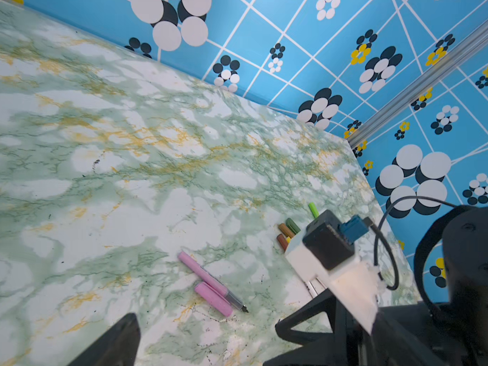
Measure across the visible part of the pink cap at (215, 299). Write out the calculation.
Physical size ≈ 5.8 cm
Edge pixels: (198, 284), (231, 314)
Size in the image = √((231 − 198)² + (314 − 284)²) = 45 px
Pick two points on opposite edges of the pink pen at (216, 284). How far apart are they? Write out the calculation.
Physical size ≈ 12.3 cm
Edge pixels: (179, 253), (248, 312)
Size in the image = √((248 − 179)² + (312 − 253)²) = 91 px
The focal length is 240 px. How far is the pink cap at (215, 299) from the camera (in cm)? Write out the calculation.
Depth = focal length × physical size ÷ size in the image = 240 × 5.8 ÷ 45 = 30.9 cm
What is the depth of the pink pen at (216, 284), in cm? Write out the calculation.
Depth = focal length × physical size ÷ size in the image = 240 × 12.3 ÷ 91 = 32.4 cm
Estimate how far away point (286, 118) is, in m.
0.698
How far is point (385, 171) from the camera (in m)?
0.835
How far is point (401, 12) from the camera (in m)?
0.578
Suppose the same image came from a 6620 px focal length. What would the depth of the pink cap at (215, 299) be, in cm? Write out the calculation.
Depth = focal length × physical size ÷ size in the image = 6620 × 5.8 ÷ 45 = 853.2 cm
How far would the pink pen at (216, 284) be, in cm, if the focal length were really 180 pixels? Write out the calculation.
Depth = focal length × physical size ÷ size in the image = 180 × 12.3 ÷ 91 = 24.3 cm
